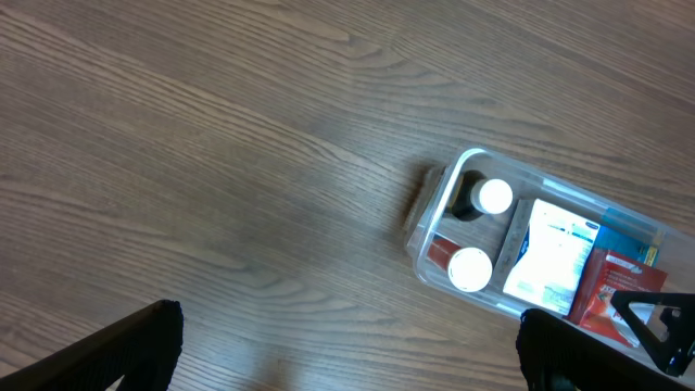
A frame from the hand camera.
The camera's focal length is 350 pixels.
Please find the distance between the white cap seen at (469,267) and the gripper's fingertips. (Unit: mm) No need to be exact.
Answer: 199mm
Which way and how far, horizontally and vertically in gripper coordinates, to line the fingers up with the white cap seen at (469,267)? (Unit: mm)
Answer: 93mm to the right, 96mm down
